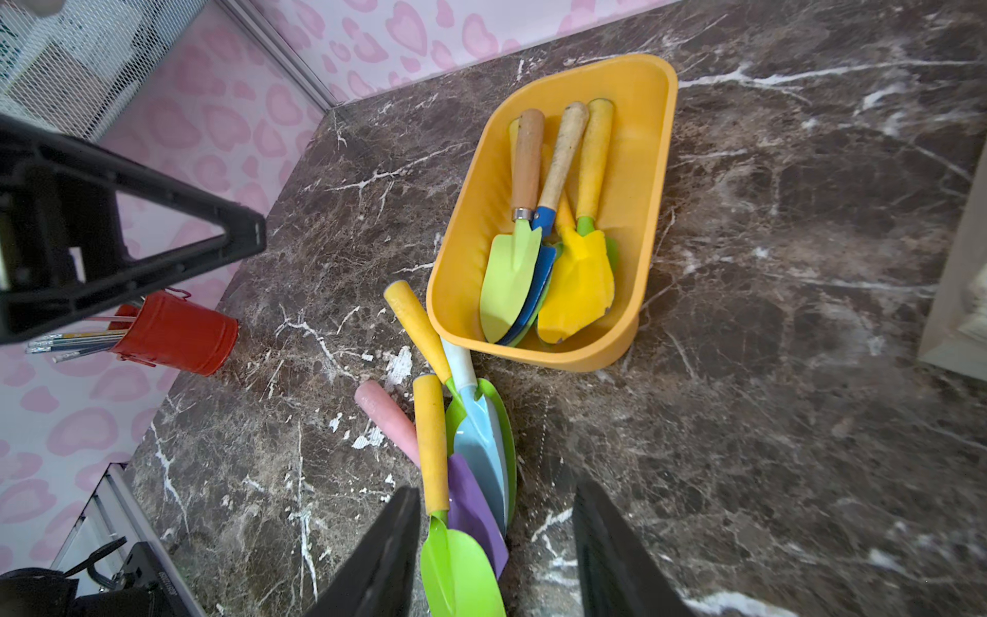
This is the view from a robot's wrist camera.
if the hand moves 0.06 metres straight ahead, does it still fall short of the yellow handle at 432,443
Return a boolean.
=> True
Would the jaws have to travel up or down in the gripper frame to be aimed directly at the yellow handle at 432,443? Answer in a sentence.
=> In gripper coordinates, pointing straight at the yellow handle at 432,443 requires the gripper to move down.
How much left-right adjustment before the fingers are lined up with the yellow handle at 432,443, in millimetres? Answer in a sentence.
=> Measured left/right from the fingertips, the yellow handle at 432,443 sits 45 millimetres left.
